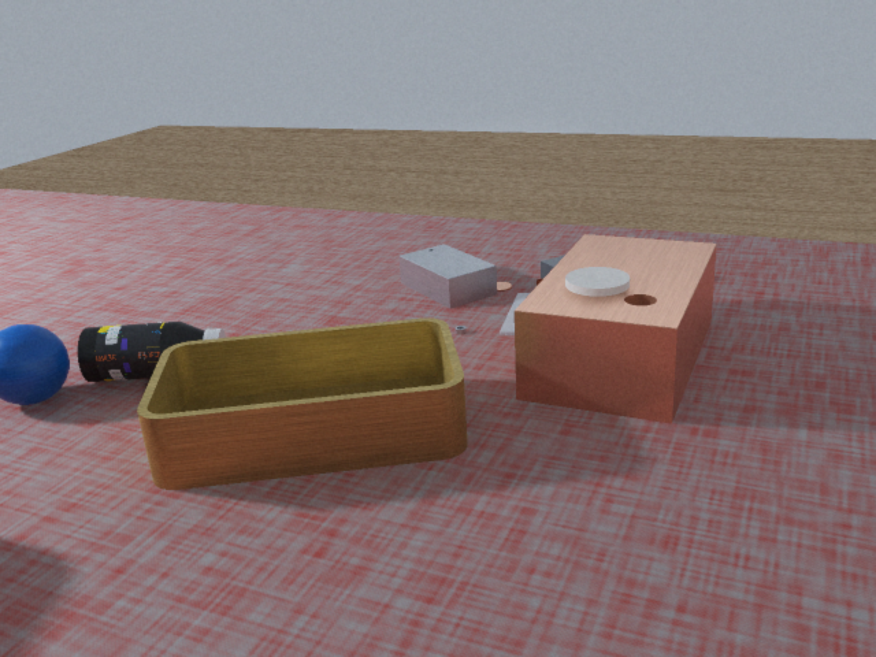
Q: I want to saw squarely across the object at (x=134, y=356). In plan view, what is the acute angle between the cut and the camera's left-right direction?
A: 90 deg.
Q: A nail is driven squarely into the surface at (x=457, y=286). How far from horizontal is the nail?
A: 0 deg.
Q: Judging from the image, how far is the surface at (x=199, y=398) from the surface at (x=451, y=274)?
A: 28 cm.
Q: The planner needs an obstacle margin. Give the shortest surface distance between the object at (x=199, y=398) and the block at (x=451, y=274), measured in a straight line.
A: 15 cm.
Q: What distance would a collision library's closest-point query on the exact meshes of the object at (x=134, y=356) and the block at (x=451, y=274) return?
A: 22 cm.
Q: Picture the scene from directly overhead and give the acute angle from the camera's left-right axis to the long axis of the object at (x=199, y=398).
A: 6 deg.
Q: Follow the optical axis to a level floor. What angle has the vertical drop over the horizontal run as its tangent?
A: 23 deg.
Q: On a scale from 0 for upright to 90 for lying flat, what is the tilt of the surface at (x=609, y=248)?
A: 90 deg.
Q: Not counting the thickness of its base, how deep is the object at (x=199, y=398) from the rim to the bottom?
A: 5 cm.
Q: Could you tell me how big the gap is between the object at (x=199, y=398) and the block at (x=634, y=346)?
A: 5 cm.
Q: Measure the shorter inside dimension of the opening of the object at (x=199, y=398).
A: 11 cm.
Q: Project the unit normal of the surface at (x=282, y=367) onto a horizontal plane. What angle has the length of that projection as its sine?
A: 90 deg.
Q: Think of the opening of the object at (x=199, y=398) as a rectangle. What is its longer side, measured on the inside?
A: 21 cm.
